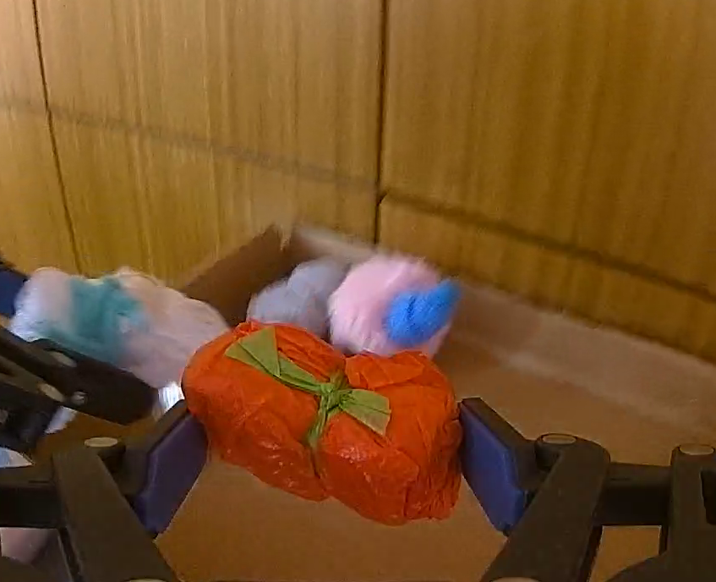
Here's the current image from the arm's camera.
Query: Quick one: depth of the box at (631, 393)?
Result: ~29.1 cm
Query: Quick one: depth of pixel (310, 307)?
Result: ~29.9 cm
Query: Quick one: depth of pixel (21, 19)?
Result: ~38.6 cm
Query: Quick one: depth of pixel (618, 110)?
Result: ~24.7 cm
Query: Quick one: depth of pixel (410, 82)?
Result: ~28.8 cm
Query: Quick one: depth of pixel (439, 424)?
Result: ~11.2 cm
